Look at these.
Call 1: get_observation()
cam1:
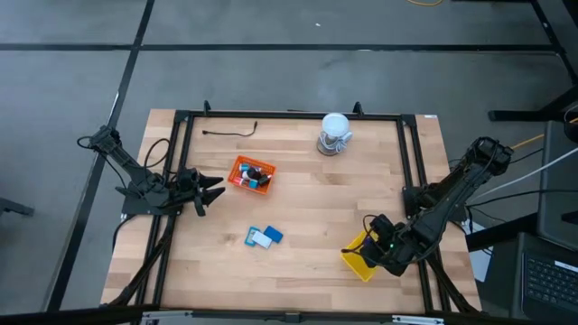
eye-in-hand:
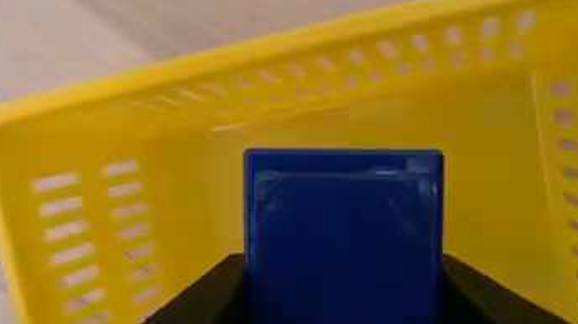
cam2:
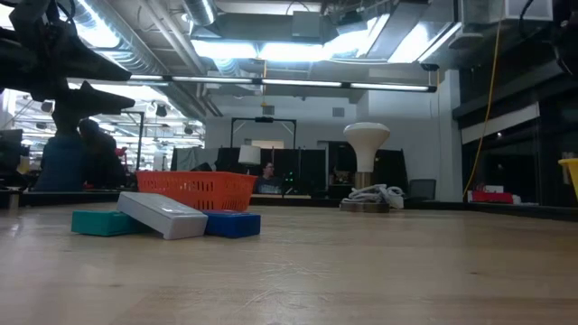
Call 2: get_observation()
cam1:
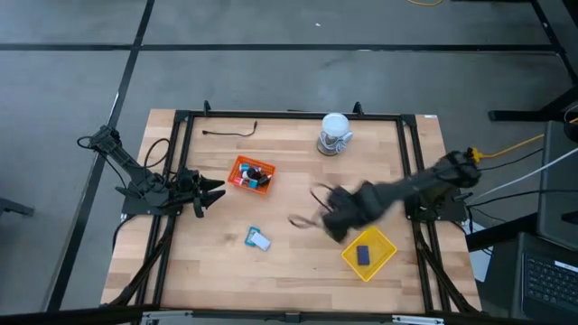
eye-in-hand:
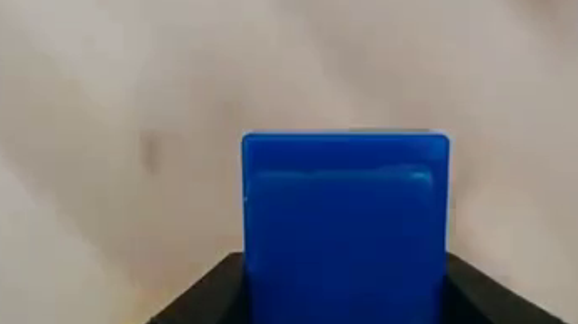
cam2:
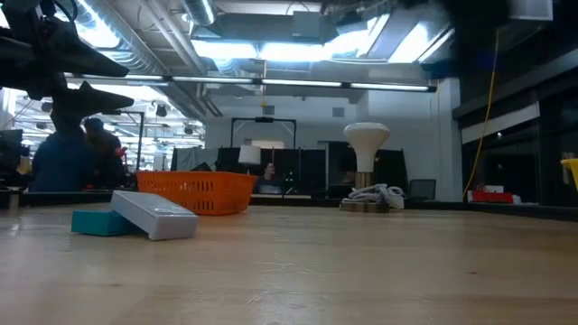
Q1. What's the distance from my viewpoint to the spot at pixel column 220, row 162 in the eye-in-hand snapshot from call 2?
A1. Its depth is about 259 mm.

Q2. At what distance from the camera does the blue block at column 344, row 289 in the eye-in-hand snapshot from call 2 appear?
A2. Roughly 90 mm.

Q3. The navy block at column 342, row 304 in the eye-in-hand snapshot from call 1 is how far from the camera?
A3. 87 mm.

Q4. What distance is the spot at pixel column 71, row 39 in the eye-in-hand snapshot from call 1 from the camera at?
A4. Roughly 192 mm.

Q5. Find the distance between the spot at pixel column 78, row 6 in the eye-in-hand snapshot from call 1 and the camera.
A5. Roughly 189 mm from the viewpoint.

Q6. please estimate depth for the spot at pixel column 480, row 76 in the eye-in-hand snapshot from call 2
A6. Its depth is about 271 mm.

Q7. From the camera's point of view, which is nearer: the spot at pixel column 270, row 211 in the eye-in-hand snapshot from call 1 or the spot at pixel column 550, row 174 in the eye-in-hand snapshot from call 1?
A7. It's the spot at pixel column 270, row 211 in the eye-in-hand snapshot from call 1.

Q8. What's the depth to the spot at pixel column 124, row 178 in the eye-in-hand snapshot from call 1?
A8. Depth: 167 mm.

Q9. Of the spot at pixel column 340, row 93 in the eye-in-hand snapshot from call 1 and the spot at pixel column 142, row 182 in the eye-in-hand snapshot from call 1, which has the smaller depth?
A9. It looks like the spot at pixel column 340, row 93 in the eye-in-hand snapshot from call 1 is nearer.

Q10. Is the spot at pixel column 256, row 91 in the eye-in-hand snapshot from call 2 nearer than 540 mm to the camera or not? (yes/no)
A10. Yes

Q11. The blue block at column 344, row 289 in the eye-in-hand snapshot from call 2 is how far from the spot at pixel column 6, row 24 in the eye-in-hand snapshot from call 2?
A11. Somewhere around 217 mm.

